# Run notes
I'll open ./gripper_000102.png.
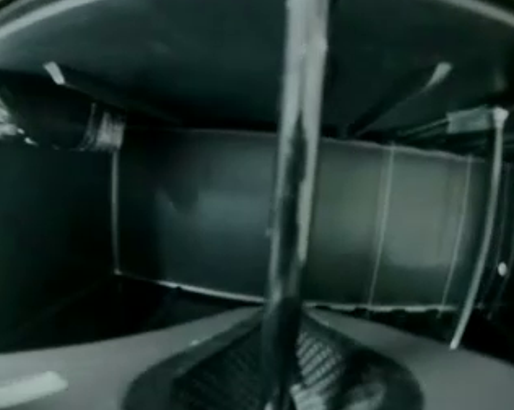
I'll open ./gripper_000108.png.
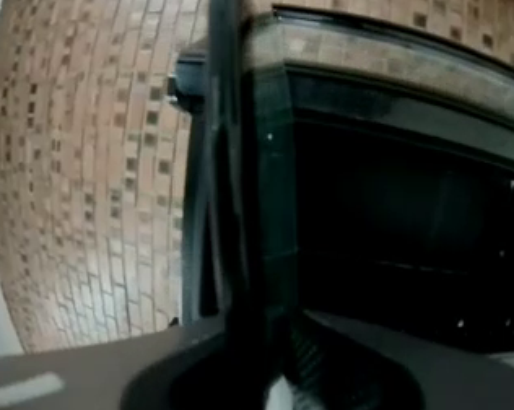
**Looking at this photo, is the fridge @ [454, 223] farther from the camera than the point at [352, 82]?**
Yes

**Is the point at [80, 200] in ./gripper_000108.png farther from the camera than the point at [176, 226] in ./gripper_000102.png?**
Yes

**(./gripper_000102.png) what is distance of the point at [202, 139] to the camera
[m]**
0.379

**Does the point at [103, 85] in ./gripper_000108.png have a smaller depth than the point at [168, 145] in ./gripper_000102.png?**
No

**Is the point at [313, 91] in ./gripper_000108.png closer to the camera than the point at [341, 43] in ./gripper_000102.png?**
No

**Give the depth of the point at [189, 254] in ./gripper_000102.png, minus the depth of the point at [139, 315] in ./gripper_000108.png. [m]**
-0.425

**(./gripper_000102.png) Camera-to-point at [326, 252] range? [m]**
0.380

